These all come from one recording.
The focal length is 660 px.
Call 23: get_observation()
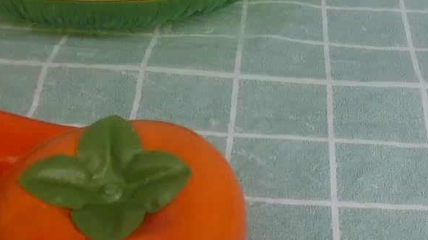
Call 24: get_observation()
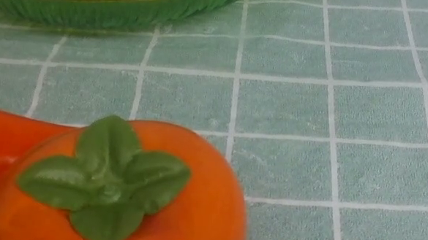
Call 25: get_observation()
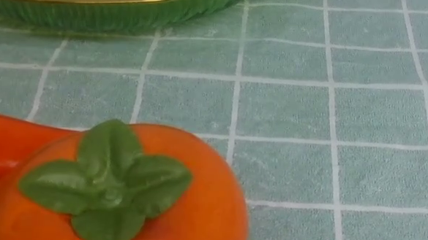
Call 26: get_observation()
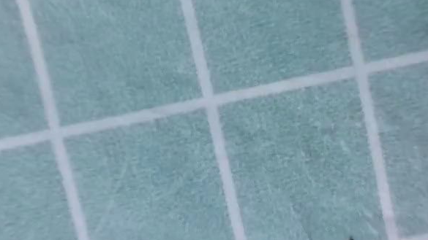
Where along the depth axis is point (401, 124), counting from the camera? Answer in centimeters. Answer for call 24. 31.7 cm
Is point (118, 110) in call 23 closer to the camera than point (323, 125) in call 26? No
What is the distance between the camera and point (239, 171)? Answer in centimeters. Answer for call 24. 29.6 cm
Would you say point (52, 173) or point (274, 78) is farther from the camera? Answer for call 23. Point (274, 78)
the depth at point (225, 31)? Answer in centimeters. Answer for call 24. 37.6 cm
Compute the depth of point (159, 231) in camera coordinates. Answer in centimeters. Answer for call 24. 20.2 cm
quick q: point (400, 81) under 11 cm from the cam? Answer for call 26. No
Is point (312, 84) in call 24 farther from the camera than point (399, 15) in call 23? No
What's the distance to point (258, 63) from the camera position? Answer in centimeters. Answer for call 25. 35.6 cm
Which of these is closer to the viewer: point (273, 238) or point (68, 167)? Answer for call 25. Point (68, 167)
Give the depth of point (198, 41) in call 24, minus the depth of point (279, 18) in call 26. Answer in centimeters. 19.4 cm
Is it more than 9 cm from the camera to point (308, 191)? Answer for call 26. Yes
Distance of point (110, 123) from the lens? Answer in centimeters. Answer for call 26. 17.8 cm
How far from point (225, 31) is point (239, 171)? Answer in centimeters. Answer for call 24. 10.9 cm
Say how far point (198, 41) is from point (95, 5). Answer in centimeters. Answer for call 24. 5.9 cm
